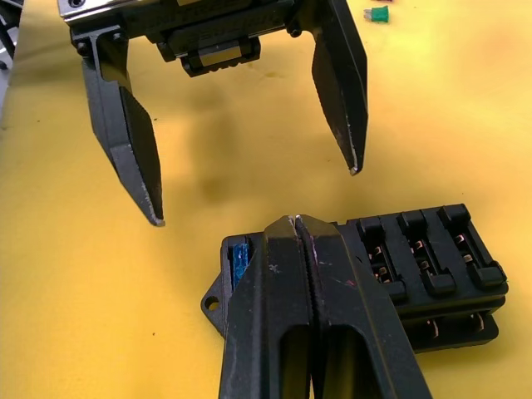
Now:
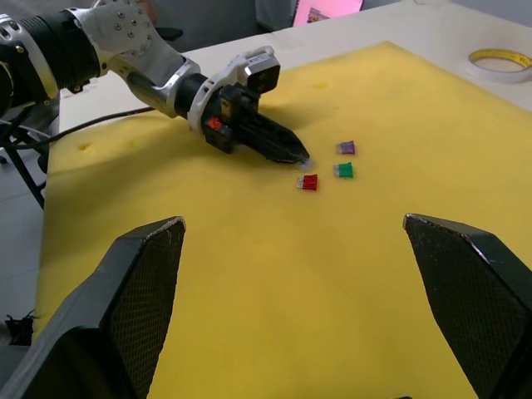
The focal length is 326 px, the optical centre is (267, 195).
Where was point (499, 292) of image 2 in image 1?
on the gripper
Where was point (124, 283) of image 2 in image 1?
on the gripper
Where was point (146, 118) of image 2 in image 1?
out of view
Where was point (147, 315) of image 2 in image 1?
on the gripper
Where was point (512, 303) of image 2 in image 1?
on the gripper
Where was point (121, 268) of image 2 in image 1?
on the gripper
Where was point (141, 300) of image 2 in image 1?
on the gripper
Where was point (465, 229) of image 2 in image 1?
on the gripper
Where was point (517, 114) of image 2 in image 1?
out of view
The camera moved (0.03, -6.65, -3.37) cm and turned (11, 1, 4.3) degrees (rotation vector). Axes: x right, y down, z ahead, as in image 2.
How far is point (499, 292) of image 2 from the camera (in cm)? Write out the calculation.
Same point in image 1: it moves with the camera, so can't triangulate
Depth by eye ~ 6.3 cm
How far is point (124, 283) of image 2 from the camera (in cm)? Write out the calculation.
Same point in image 1: it moves with the camera, so can't triangulate
Depth by eye ~ 6.3 cm
